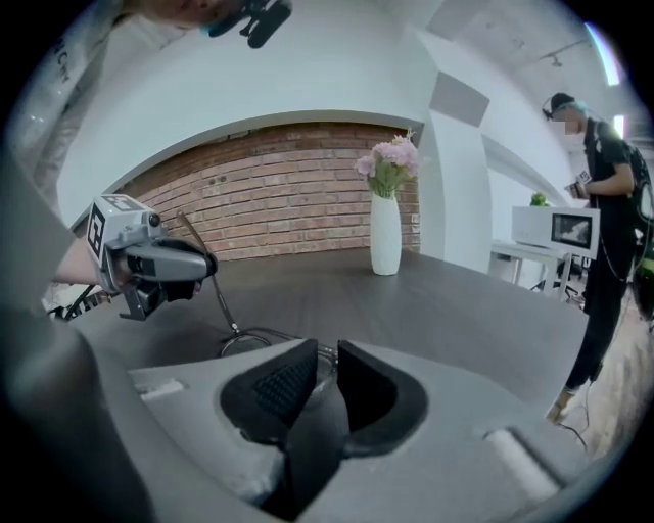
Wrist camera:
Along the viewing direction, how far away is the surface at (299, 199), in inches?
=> 29.3
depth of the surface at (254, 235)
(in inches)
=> 29.9
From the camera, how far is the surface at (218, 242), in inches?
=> 29.3
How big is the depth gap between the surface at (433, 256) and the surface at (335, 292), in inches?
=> 17.6
